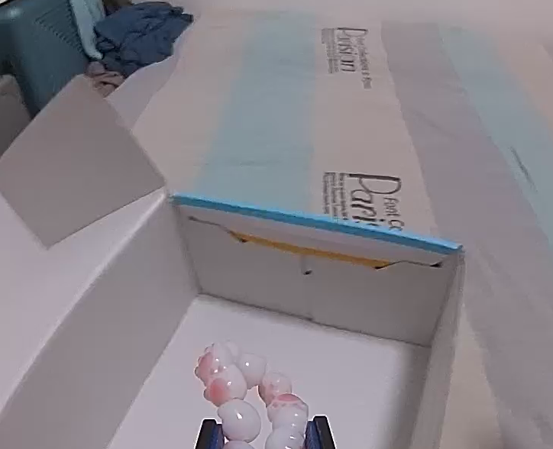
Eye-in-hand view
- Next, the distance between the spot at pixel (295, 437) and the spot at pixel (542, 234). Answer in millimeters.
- Close to 527mm.
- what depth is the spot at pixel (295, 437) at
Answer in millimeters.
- Approximately 109mm.
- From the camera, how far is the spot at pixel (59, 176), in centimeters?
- It's 42cm away.
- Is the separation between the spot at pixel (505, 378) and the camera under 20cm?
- no
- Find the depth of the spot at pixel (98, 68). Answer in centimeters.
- It's roughly 98cm from the lens.
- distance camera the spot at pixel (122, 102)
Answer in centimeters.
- Roughly 86cm from the viewpoint.
